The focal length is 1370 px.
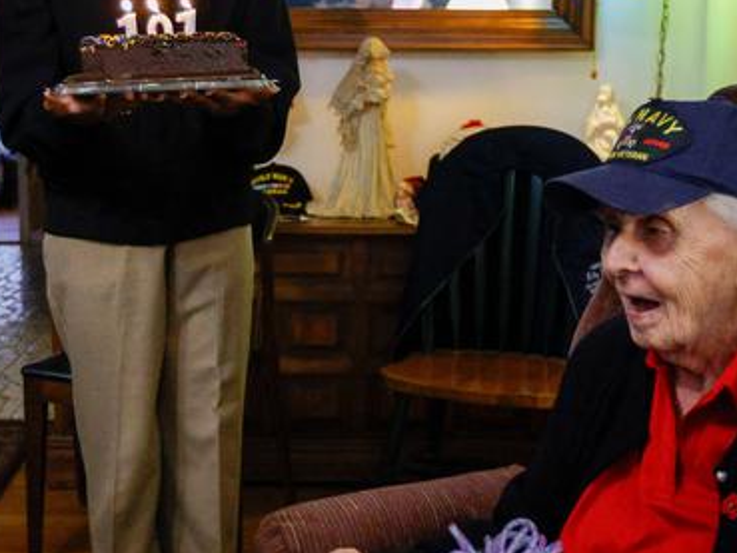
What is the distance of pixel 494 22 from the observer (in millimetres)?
3943

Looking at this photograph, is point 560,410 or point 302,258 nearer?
point 560,410

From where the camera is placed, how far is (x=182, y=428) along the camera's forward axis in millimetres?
2287

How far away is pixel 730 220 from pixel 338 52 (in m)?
2.67

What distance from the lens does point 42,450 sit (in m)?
3.19

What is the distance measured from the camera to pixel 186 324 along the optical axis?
7.43 feet

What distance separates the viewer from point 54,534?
354cm

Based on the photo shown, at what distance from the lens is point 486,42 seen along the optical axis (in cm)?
395

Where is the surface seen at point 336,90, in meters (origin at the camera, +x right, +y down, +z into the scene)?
(-0.09, -0.53, 3.94)

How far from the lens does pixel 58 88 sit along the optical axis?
197cm

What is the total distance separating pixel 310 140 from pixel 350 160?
187mm

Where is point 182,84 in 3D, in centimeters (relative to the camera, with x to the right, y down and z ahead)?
(-27, -28, 198)

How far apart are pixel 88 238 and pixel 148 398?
28 cm

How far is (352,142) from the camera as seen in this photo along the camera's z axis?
154 inches

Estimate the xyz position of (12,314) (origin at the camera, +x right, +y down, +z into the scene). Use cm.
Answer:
(-172, 18, 672)

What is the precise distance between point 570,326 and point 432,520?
1868 millimetres

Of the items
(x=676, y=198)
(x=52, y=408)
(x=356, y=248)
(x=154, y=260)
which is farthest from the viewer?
(x=52, y=408)

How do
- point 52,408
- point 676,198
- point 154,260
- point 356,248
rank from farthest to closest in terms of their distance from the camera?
point 52,408, point 356,248, point 154,260, point 676,198

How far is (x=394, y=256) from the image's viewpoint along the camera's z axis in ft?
12.1

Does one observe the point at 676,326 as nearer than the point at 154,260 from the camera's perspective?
Yes

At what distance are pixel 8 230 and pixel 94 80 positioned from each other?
8.78 m

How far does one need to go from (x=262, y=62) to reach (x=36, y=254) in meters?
5.86

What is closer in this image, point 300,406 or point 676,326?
point 676,326
